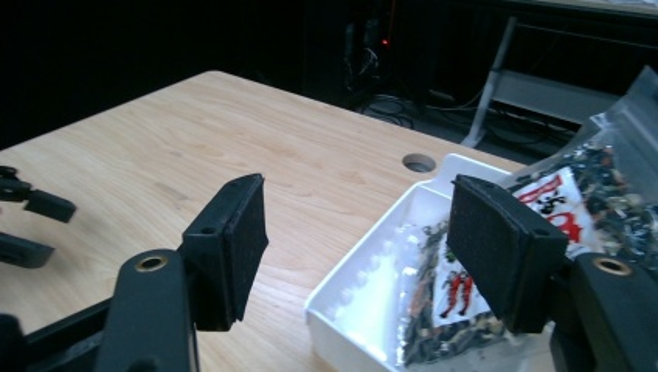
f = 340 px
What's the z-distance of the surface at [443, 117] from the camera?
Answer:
About 1.881m.
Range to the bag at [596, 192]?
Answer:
About 0.211m from the camera.
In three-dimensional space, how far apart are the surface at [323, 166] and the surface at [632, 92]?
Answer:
~0.340m
